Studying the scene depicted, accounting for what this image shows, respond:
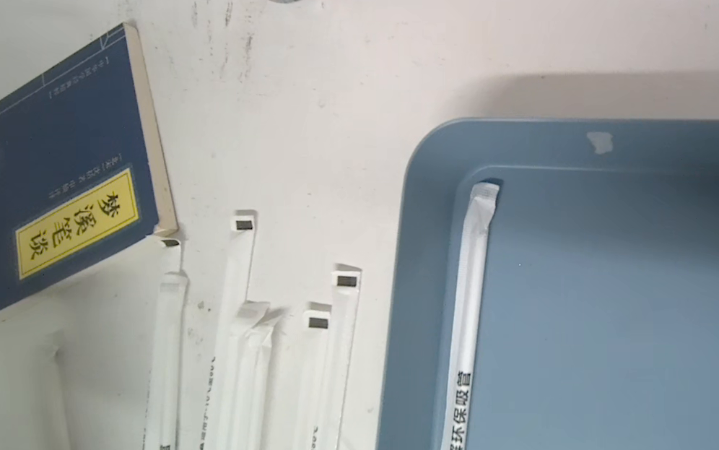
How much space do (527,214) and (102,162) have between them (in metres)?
0.24

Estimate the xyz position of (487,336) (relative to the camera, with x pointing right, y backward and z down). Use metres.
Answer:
(0.058, -0.210, 0.047)

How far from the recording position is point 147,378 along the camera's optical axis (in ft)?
1.00

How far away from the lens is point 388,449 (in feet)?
0.66

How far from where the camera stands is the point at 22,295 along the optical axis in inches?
13.35

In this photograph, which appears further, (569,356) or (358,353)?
(358,353)

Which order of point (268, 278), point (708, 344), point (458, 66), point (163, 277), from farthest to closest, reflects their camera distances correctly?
1. point (163, 277)
2. point (268, 278)
3. point (458, 66)
4. point (708, 344)

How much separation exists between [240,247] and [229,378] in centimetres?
6.3

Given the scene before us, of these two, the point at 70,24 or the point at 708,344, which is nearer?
the point at 708,344

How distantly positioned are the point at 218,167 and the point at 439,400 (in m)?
0.17

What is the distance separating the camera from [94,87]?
33.6 centimetres

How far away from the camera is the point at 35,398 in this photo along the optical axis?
13.39 inches

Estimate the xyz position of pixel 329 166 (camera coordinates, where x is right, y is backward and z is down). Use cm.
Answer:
(-1.2, -26.4, -2.8)

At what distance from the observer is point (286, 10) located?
11.36 inches

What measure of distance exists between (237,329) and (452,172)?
0.457 feet

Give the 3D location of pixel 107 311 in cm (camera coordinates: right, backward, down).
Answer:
(-13.4, -32.3, 4.5)

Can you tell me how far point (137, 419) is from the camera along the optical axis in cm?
30.3

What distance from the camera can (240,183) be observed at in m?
0.29

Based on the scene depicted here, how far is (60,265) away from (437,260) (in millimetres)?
226

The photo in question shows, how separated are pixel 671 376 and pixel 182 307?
249mm

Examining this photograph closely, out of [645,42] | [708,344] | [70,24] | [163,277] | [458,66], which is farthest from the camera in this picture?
[70,24]

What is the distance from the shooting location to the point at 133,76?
32.2 cm
